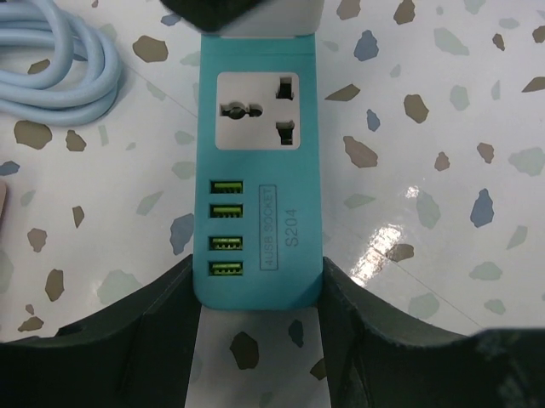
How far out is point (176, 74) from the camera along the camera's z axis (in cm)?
16.8

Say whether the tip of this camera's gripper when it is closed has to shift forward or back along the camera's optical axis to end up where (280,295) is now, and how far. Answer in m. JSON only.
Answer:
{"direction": "back", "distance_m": 0.026}

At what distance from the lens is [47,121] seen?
0.506 feet

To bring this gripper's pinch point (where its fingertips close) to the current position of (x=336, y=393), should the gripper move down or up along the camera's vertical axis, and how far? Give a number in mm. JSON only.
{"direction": "down", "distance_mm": 32}

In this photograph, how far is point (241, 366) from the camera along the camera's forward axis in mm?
146

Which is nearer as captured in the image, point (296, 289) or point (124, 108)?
point (296, 289)

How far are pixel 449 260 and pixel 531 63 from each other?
0.119 m

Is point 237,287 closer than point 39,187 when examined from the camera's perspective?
Yes

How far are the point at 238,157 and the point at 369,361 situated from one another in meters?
0.089

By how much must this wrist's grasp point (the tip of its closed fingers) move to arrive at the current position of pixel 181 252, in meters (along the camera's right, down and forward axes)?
(-0.036, -0.003, 0.005)

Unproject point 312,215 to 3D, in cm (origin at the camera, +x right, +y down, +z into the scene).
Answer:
(1.3, 0.3, 12.8)

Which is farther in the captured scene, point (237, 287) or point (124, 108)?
point (124, 108)

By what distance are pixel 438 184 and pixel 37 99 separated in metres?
0.192

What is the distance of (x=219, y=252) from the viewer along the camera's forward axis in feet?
0.407

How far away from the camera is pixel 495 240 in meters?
0.160

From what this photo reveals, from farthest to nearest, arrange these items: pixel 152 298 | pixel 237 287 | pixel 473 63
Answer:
pixel 473 63
pixel 237 287
pixel 152 298

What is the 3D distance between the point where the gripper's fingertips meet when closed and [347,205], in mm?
50

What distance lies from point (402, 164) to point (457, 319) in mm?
78

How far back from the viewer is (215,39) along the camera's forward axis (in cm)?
13.9

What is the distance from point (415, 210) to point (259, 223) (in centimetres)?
8.2

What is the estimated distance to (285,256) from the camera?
0.409 ft

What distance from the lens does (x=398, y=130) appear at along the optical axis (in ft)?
0.551

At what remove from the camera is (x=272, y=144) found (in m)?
0.132

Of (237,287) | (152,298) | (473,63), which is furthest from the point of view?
(473,63)

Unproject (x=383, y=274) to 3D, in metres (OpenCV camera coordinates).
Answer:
(0.050, 0.032, 0.155)

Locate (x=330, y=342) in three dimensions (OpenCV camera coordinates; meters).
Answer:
(0.018, 0.045, 0.111)

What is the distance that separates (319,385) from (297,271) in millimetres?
60
